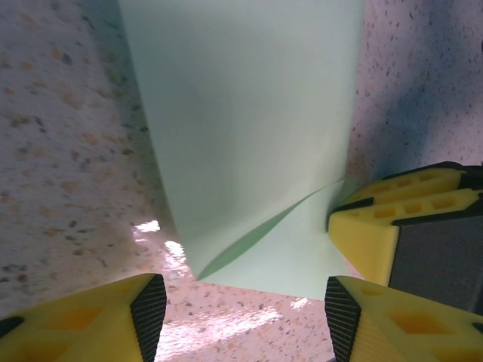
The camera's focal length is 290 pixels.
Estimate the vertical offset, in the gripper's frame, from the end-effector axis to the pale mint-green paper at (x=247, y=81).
2.2 inches up

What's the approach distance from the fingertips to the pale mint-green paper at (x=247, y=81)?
1.7 inches

